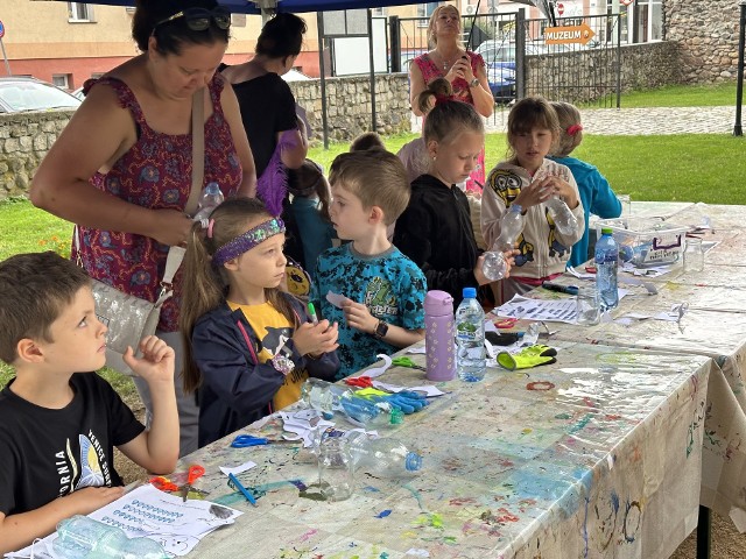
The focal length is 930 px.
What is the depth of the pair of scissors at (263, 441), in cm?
225.6
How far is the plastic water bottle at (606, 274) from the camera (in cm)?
342.4
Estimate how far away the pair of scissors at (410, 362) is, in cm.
276.8
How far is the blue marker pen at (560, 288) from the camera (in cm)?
363.4
